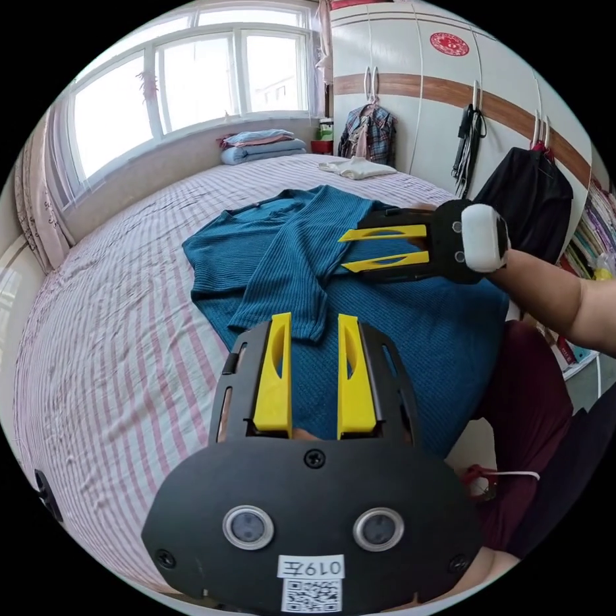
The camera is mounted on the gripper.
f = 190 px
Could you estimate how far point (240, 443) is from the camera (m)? 0.049 m.
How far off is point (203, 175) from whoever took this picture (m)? 1.358 m.
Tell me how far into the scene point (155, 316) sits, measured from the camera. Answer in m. 0.352 m.
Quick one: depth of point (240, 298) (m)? 0.357 m.
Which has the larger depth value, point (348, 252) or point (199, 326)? Point (348, 252).
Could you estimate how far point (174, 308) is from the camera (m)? 0.364 m.
